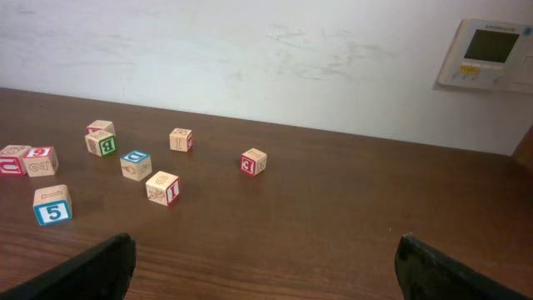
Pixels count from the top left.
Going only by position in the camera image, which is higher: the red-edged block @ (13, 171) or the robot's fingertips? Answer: The red-edged block @ (13, 171) is higher in the camera image.
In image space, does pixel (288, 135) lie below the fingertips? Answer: No.
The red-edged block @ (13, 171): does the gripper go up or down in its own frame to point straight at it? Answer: Go down.
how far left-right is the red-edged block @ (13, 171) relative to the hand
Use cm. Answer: For the red-edged block @ (13, 171): 34.6 cm left.
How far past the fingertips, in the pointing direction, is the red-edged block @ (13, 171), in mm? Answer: Around 248 mm to go.
